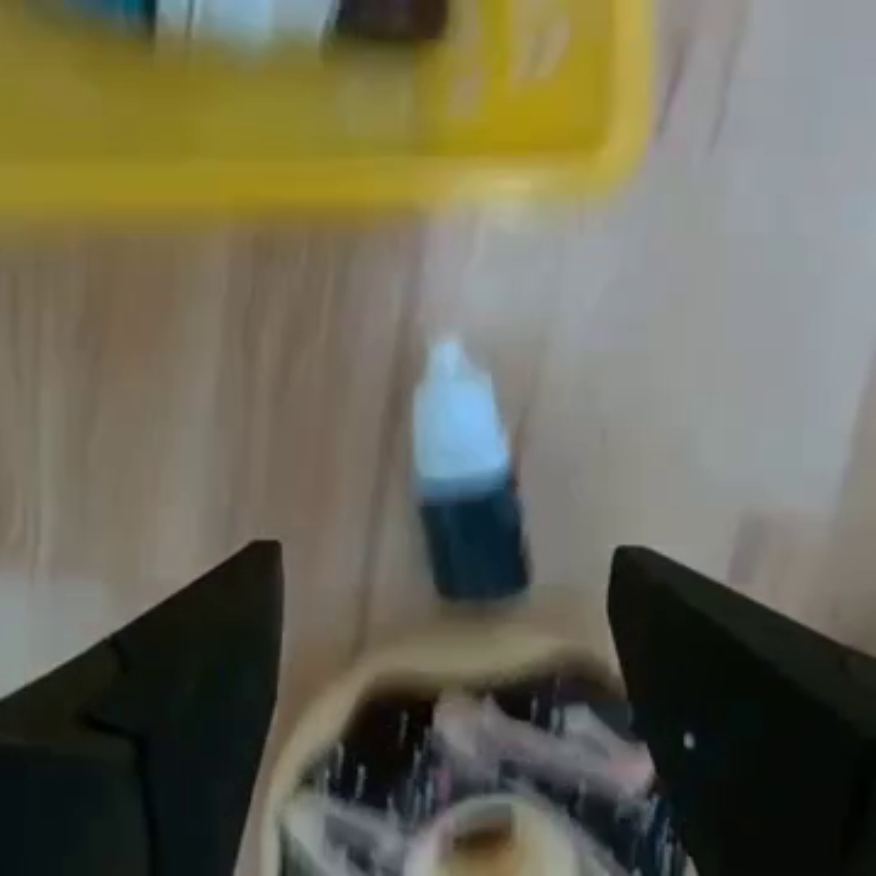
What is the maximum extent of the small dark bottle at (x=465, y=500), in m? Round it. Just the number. 0.05
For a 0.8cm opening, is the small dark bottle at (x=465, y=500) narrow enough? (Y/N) N
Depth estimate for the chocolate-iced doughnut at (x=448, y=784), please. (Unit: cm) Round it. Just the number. 14
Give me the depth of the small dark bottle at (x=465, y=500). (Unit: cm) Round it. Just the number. 15
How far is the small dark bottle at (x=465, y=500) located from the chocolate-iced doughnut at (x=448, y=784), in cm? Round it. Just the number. 5
